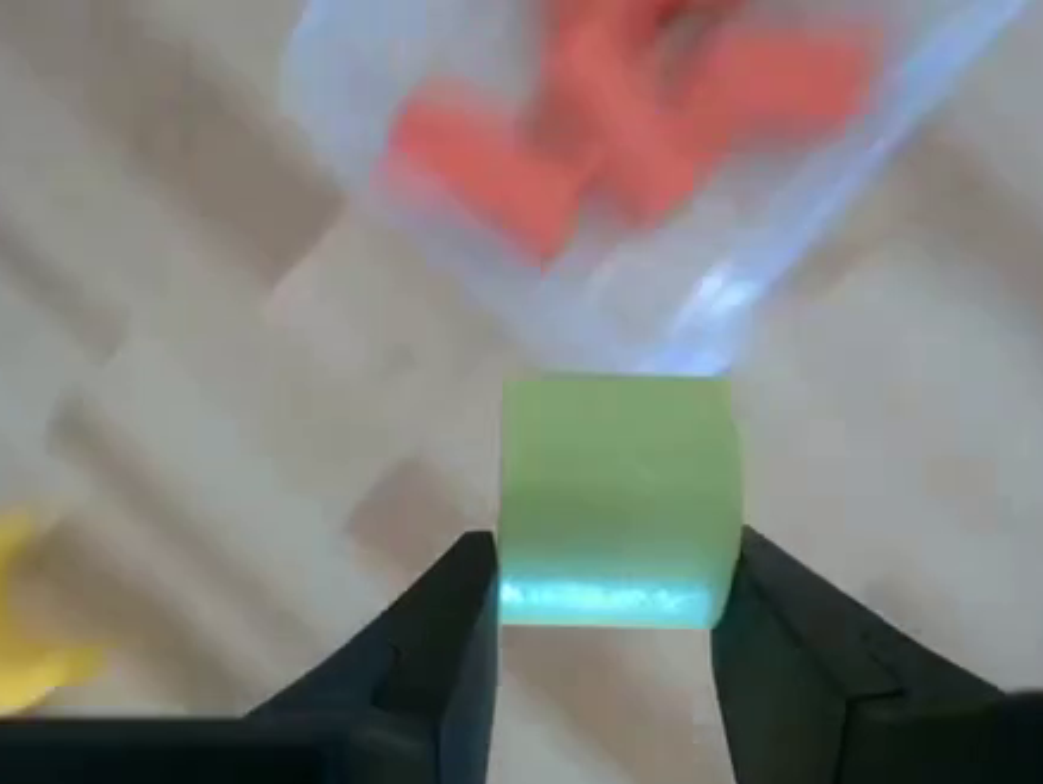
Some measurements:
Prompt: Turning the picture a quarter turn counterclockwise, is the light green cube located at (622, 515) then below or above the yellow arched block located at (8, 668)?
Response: above

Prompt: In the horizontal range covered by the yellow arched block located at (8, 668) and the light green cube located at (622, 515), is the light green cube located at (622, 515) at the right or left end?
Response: right

